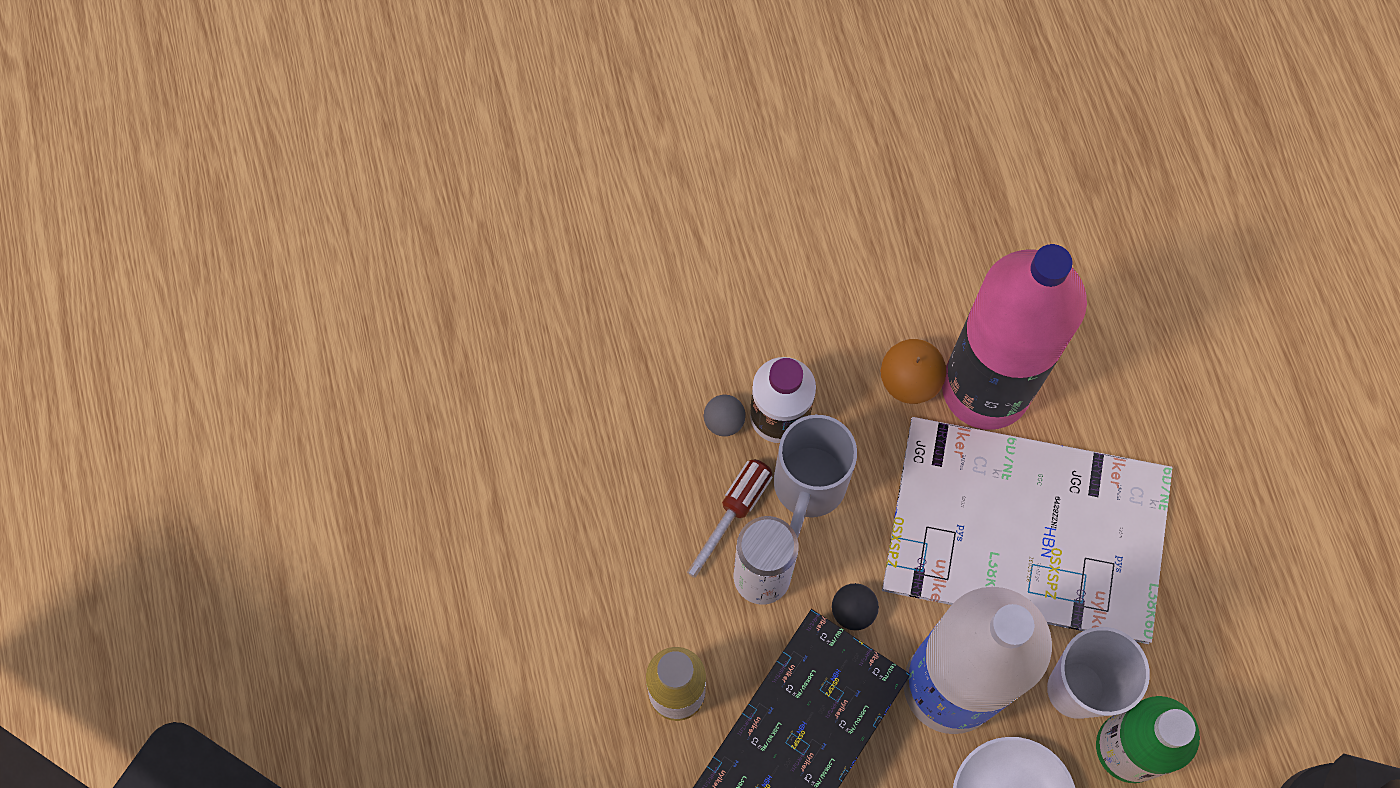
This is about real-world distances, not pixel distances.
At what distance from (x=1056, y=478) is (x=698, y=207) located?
441 millimetres

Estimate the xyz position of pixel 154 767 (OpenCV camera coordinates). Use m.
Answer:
(-0.486, 0.333, 1.474)

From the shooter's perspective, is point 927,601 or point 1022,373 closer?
point 1022,373

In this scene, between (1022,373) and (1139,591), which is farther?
(1139,591)

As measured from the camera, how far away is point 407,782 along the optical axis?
1480mm

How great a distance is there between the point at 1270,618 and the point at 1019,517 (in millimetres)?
247

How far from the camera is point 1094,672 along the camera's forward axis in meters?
1.51

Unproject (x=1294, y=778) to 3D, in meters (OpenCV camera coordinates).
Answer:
(0.525, 0.340, 1.460)

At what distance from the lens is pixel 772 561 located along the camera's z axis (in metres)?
1.41

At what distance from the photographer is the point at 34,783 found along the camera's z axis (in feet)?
4.04

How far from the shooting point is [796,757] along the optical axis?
1422 millimetres

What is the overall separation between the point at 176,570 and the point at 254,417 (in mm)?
161

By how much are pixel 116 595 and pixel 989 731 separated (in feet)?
2.67

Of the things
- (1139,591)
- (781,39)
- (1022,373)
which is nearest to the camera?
(1022,373)

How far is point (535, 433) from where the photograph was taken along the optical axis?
5.189ft

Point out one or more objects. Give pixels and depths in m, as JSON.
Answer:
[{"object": "bottle", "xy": [977, 660], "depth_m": 1.252}]

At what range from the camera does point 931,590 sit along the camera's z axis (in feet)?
5.00

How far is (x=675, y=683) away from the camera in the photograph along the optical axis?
137.1 centimetres
